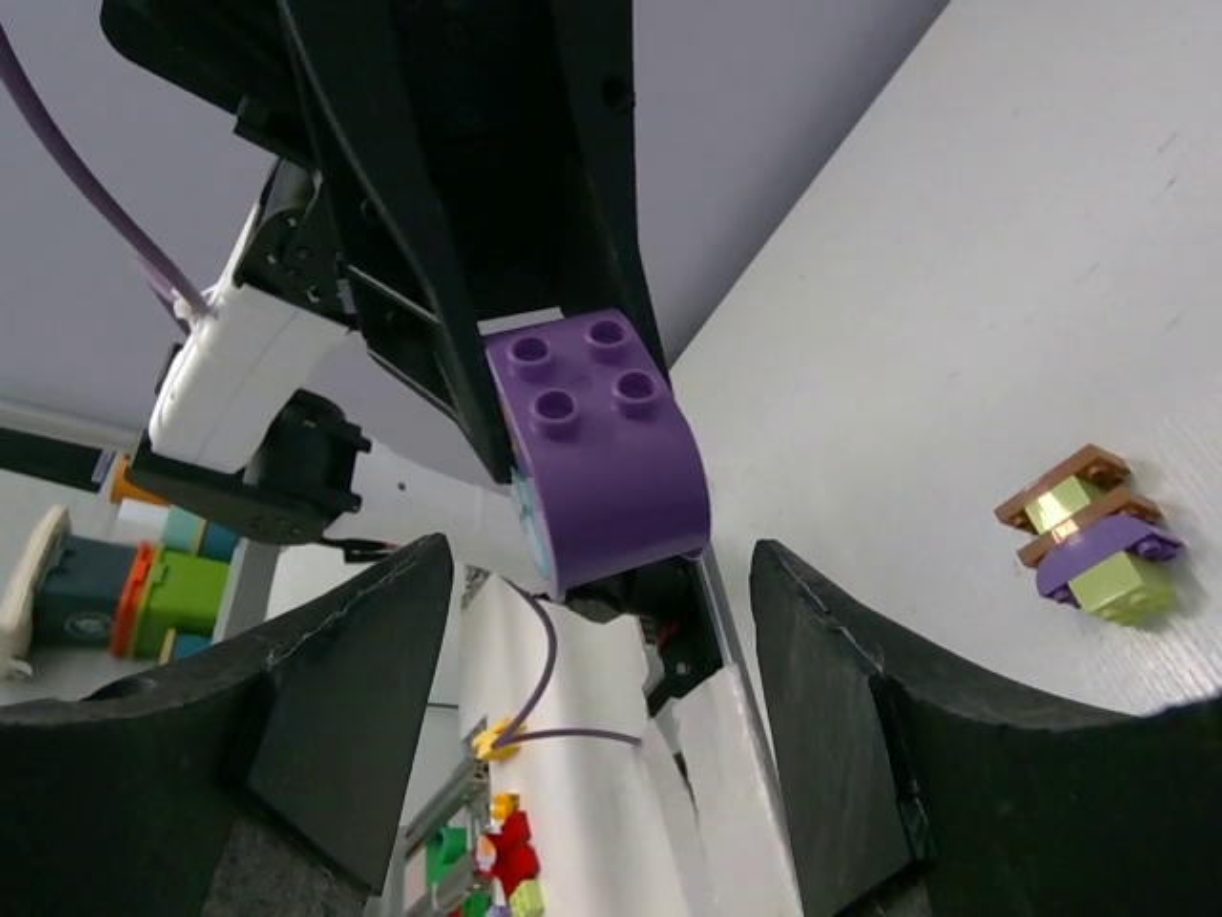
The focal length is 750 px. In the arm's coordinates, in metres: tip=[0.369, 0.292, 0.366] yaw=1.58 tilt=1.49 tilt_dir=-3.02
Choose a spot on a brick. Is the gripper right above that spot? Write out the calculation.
Brick: at (602, 449)
Going straight down, the gripper lands at: (599, 548)
Error right in the picture ≈ 0.017 m
Error up in the picture ≈ 0.010 m
Picture right, in the arm's axes = (cos(yaw), sin(yaw)) = (cos(1.58), sin(1.58)) = (-0.009, 1.000)
Picture up, in the arm's axes = (-sin(yaw), cos(yaw)) = (-1.000, -0.009)
Move = error right × picture right + error up × picture up = 0.017 × (-0.009, 1.000) + 0.010 × (-1.000, -0.009) = (-0.010, 0.017) m
Goal = tip + move = (0.369, 0.292) + (-0.010, 0.017) = (0.359, 0.309) m
Distance to move = √((-0.010)² + 0.017²) = 0.01972 m
Lined up (within 0.02 m)? 0.01972 < 0.02, so yes
